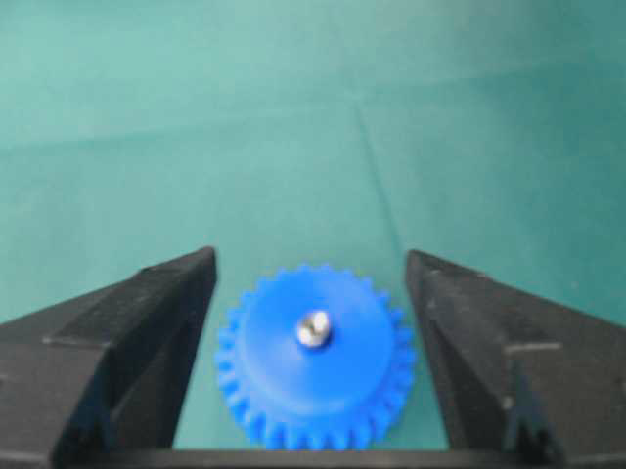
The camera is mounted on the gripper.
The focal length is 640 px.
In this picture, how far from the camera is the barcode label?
not in frame
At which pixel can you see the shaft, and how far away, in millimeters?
<313, 328>, 238 mm
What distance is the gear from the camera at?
230 mm
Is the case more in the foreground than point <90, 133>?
case not found
